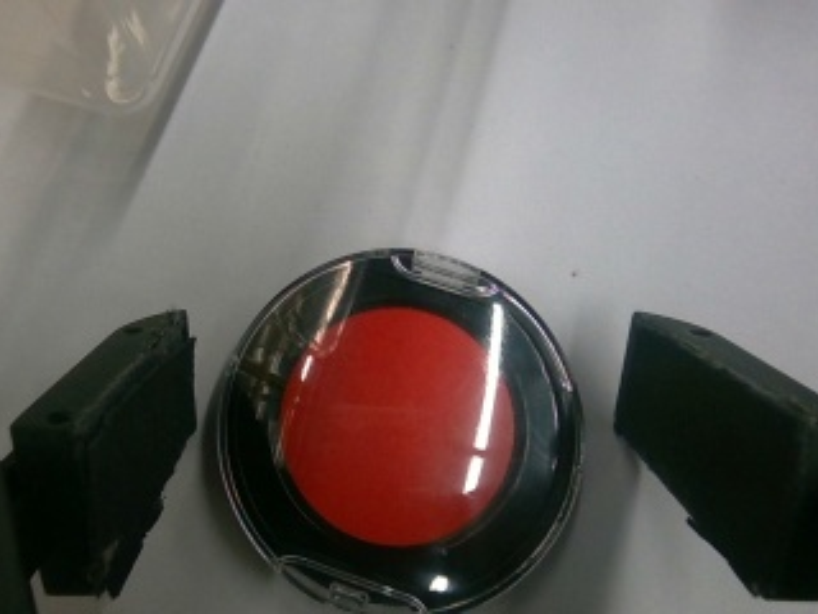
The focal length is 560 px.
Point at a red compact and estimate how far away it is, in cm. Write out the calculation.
Pixel: (400, 402)
Opposite edges: (221, 431), (578, 431)
Apparent span = 578 - 221 = 357 px
Actual span ~ 6.3 cm
Depth = focal length * actual span / apparent span = 560 * 6.3 / 357 = 9.9 cm
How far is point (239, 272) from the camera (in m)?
0.11
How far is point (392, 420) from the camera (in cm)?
9.8
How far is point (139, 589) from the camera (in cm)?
9.6
